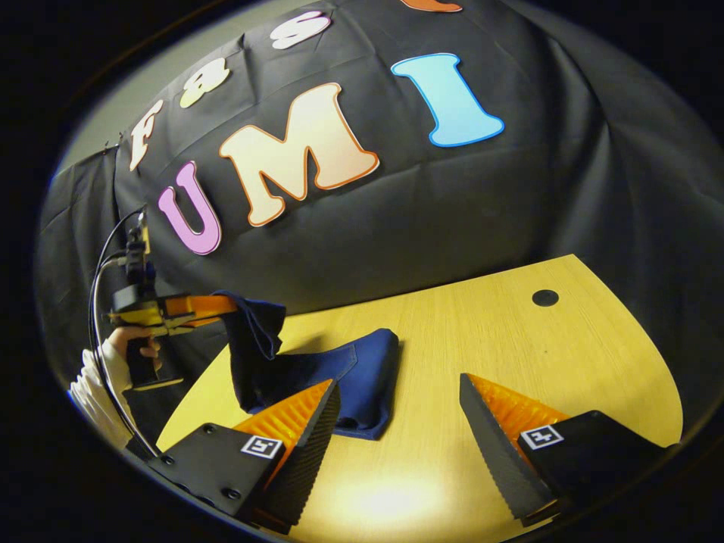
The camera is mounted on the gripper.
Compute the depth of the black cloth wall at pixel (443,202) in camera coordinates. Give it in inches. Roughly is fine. Somewhere near 19 in.
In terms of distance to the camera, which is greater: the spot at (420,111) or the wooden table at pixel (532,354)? the spot at (420,111)
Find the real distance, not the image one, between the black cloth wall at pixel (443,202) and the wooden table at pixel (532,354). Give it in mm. I get 387 mm.
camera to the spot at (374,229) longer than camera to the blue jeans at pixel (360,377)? yes
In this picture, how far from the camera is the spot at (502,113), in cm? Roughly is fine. It's 34 cm away.
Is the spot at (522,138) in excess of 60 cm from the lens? no
